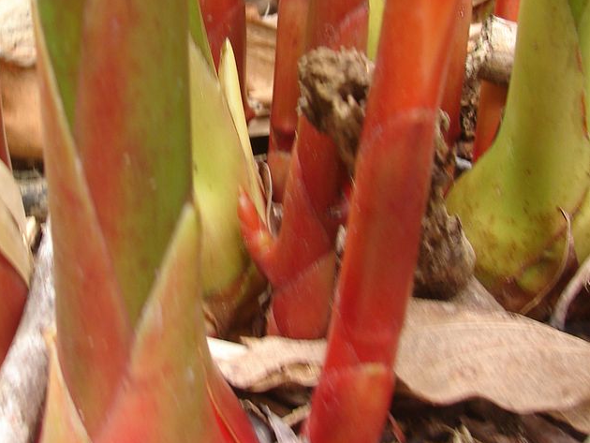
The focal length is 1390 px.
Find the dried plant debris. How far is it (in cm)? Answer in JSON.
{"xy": [346, 125], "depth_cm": 46.1}
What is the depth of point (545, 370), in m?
0.50
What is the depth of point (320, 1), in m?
0.49
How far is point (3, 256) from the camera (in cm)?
50.2
